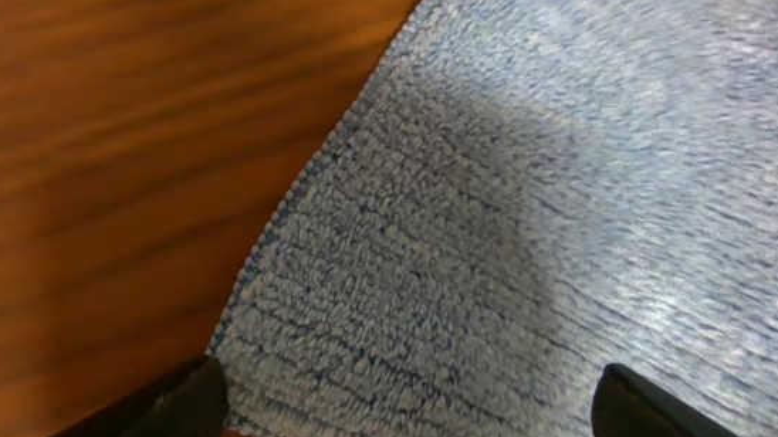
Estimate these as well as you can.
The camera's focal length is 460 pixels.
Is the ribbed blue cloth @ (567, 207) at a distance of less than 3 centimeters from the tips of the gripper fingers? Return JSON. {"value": false}
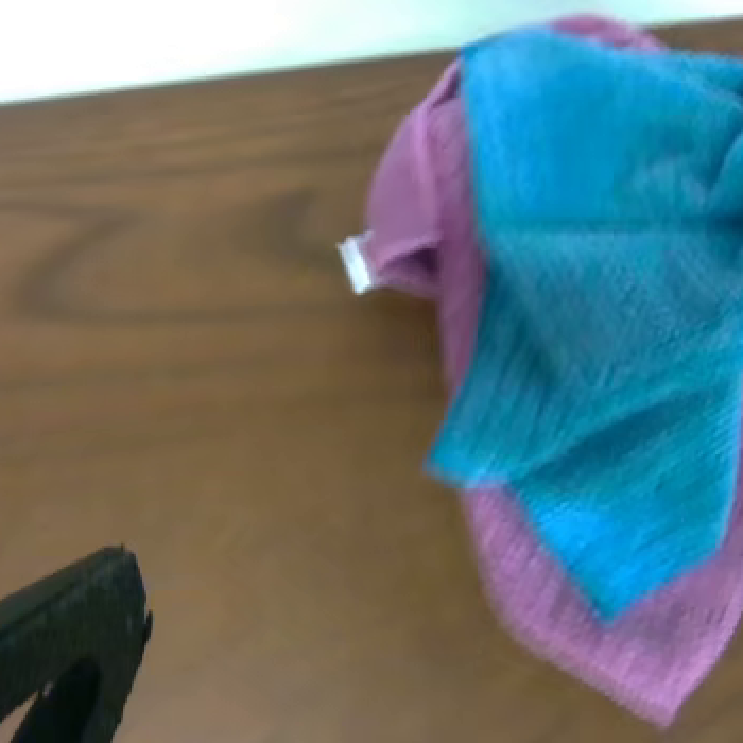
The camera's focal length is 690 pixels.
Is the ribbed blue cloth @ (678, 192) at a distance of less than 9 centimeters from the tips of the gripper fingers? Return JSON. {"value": false}
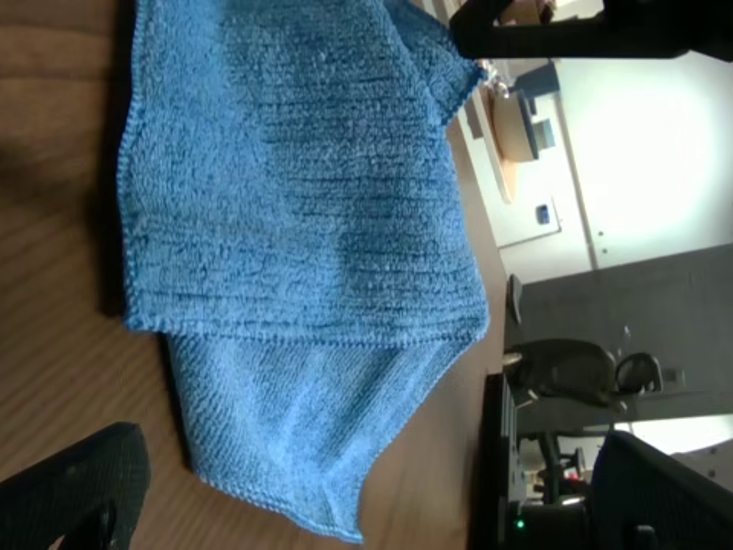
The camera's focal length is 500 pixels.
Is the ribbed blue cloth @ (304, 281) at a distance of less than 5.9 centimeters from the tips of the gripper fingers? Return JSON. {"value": false}
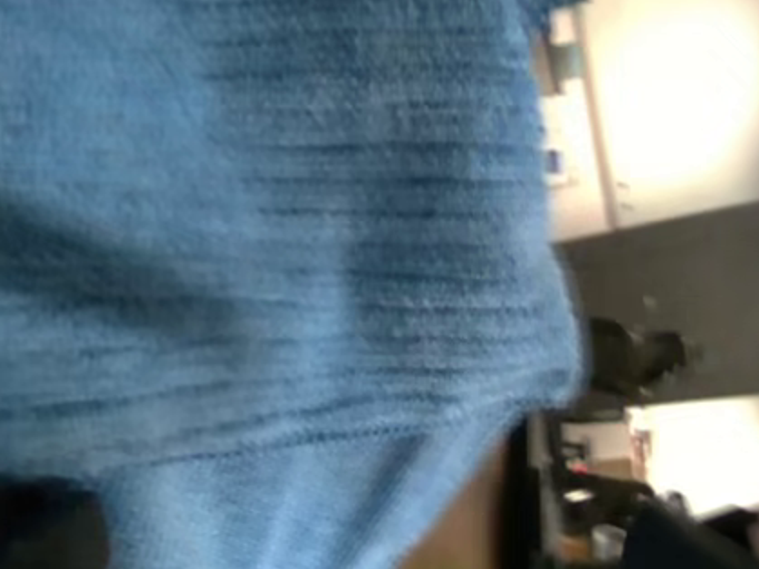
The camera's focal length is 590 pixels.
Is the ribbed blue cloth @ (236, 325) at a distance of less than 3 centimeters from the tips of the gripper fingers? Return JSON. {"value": false}
